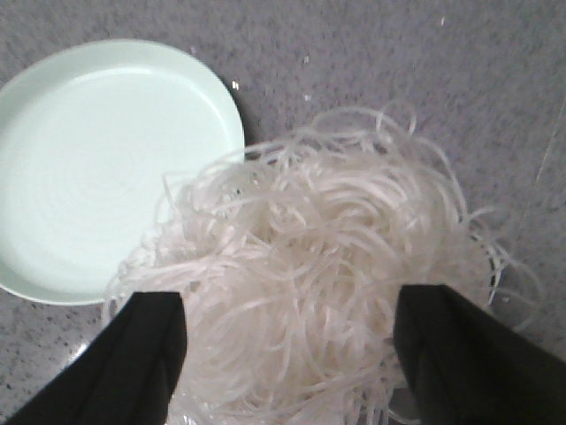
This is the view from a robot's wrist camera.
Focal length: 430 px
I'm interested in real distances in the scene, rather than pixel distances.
The point at column 294, row 88 and the point at column 437, row 165 sit about 11.1 cm from each other.
The estimated depth of the point at column 294, row 88 from the camera is 31.1 cm.
From the look of it, the point at column 25, row 313 is 26.2 cm from the camera.
From the lens, the point at column 149, row 163 is about 29.2 cm away.
The photo places the point at column 145, row 120 at a depth of 30.4 cm.
The estimated depth of the point at column 424, row 158 from the camera is 28.6 cm.
The distance from the camera to the point at column 437, row 165 comes out to 28.5 cm.
Along the camera's viewing axis, the point at column 309, row 37 is 32.8 cm out.
